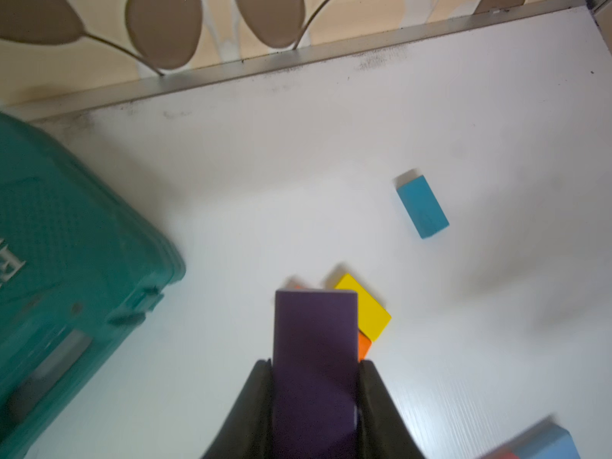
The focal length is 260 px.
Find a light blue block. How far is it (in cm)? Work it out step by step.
Location: (426, 214)
Edges: (409, 181), (436, 232)
Apparent size = √((436 - 409)² + (232 - 181)²) = 58 px
Actual size ≈ 5.7 cm
Depth = focal length × actual size / apparent size = 260 × 5.7 / 58 = 25.6 cm
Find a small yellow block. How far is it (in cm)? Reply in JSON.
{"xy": [375, 318], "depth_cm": 24.1}
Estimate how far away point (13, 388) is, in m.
0.200
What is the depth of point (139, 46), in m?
0.253
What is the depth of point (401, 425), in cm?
6.4
